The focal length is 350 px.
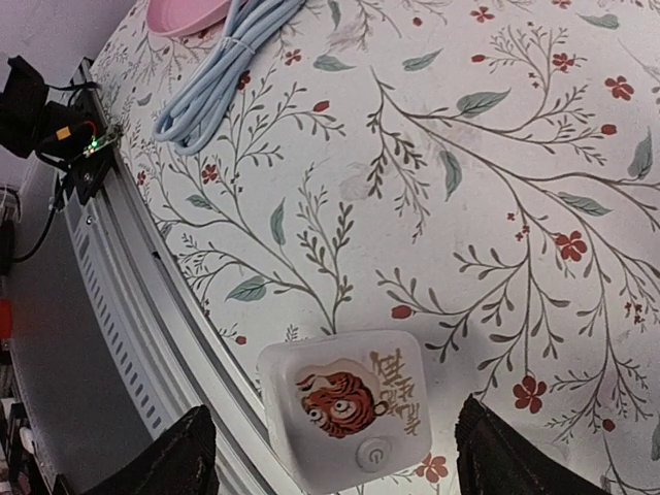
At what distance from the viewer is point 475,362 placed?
0.504ft

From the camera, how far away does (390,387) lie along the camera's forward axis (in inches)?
4.74

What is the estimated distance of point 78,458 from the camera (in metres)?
0.302

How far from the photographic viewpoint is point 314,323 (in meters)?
0.192

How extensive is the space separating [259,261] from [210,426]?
0.129 meters

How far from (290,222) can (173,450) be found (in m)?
0.153

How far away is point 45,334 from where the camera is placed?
356mm

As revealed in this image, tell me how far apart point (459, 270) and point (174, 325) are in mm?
200

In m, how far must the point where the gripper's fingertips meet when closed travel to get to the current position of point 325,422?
0.017

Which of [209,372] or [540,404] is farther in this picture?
[209,372]

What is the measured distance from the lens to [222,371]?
21.6 cm

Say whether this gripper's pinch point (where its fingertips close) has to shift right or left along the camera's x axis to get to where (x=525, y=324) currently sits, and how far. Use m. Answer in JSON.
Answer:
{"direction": "right", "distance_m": 0.090}

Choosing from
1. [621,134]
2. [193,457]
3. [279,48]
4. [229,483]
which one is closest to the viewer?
[193,457]

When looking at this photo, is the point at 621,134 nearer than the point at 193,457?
No

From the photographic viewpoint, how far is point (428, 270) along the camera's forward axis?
0.170 meters

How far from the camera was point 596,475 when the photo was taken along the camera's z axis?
0.377ft

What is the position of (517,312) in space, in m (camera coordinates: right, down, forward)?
(0.088, 0.032, 0.148)

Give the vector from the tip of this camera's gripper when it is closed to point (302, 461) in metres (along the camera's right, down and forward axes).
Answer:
(-0.011, 0.020, 0.010)

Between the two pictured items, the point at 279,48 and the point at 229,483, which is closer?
the point at 229,483

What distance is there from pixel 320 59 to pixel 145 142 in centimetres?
18.4

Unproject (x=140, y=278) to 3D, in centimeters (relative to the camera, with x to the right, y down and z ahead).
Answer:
(-15.9, 2.8, 26.4)

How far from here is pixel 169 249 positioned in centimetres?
25.2

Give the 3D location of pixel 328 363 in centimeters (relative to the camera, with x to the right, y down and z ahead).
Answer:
(-0.1, 4.0, 11.5)

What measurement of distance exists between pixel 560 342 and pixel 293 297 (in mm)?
145

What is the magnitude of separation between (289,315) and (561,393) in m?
0.153

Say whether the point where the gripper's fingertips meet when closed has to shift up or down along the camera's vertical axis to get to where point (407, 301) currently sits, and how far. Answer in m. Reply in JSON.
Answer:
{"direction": "up", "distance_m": 0.024}

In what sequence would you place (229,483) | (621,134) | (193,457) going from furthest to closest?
(229,483), (621,134), (193,457)
